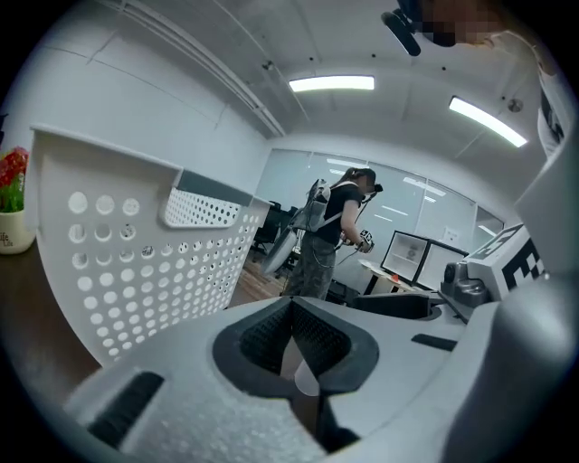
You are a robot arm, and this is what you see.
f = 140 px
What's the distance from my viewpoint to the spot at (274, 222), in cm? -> Depth: 250.2 cm.
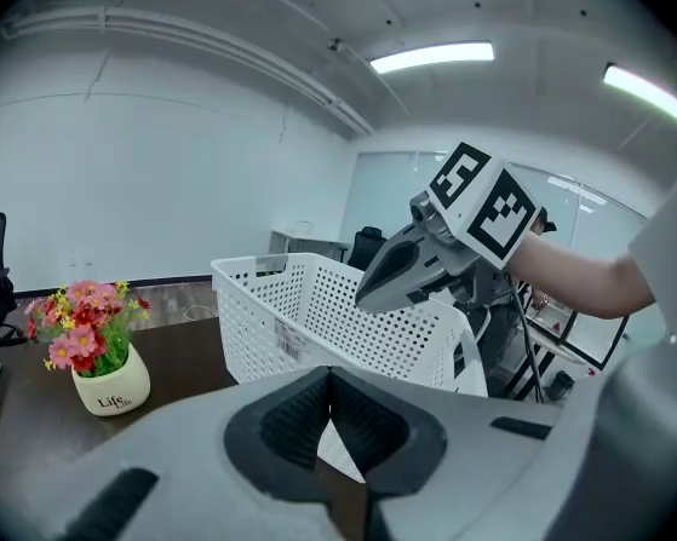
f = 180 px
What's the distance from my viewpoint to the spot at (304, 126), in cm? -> Depth: 230.7 cm.
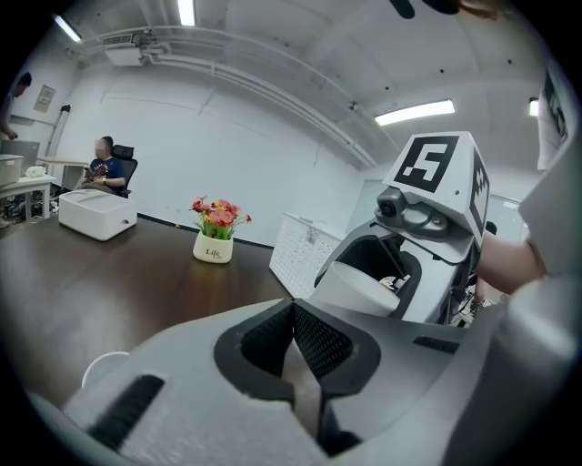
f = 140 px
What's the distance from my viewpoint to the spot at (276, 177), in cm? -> Depth: 254.8 cm.
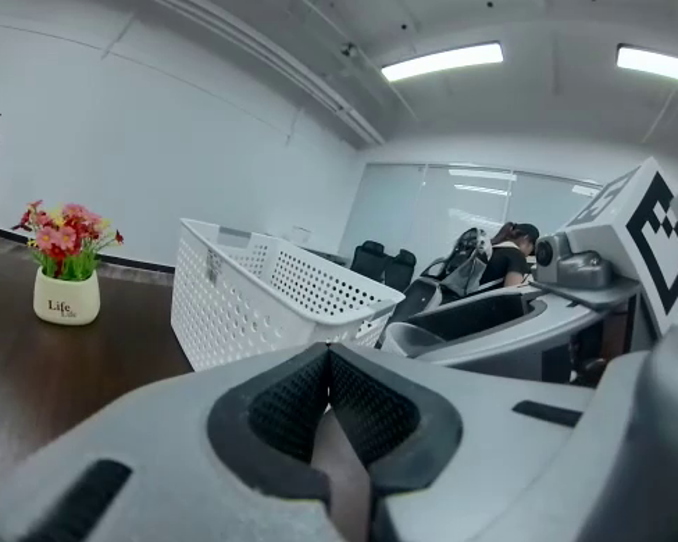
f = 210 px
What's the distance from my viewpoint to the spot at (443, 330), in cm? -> Depth: 17.0 cm.
